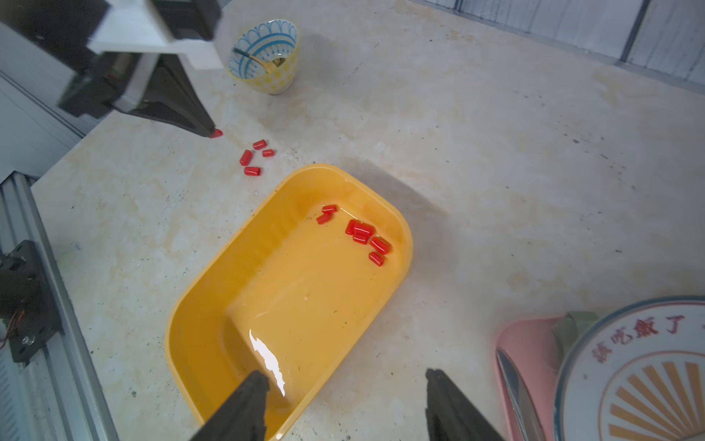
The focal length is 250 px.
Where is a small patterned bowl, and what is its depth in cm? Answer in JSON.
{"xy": [270, 42], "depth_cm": 40.4}
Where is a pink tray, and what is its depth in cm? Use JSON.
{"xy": [527, 342], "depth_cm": 22.5}
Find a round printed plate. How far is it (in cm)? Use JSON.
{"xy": [630, 392], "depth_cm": 18.9}
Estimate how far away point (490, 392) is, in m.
0.224
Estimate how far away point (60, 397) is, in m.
0.324
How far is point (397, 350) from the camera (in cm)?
25.3
